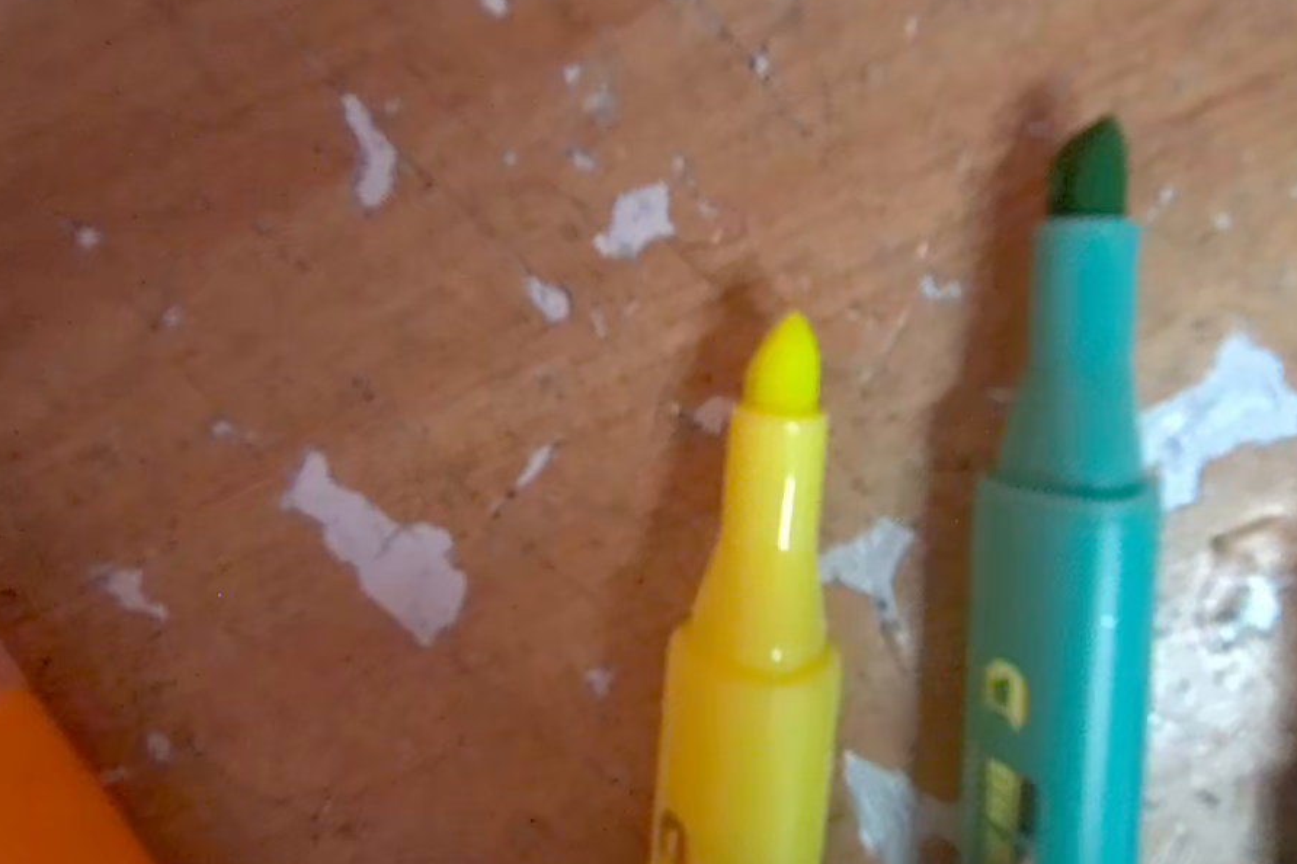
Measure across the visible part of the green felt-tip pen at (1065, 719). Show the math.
Physical size ≈ 1.4 cm
Edge pixels: (965, 714), (1147, 724)
Size in the image = √((1147 - 965)² + (724 - 714)²) = 182 px
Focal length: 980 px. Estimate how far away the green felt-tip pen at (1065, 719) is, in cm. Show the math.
Depth = focal length · physical size / size in the image = 980 · 1.4 / 182 = 7.5 cm
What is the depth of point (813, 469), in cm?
7.8
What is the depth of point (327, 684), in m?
0.092
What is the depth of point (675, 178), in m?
0.083
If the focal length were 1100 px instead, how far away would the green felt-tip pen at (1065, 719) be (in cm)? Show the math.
Depth = focal length · physical size / size in the image = 1100 · 1.4 / 182 = 8.5 cm
